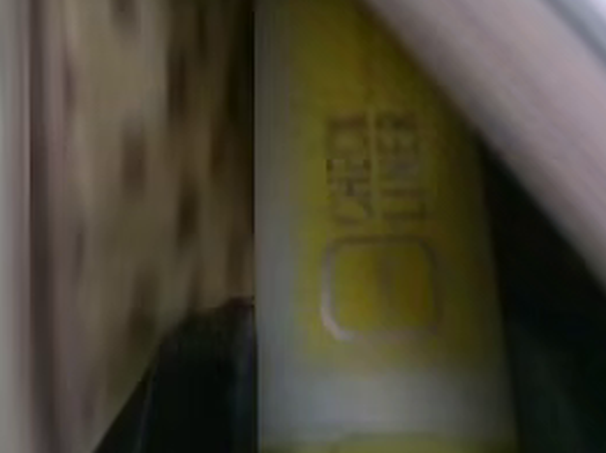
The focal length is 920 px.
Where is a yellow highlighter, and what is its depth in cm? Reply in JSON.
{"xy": [378, 412], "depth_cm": 8.5}
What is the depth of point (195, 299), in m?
0.10
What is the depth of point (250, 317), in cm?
9.0
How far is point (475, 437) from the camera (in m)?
0.08
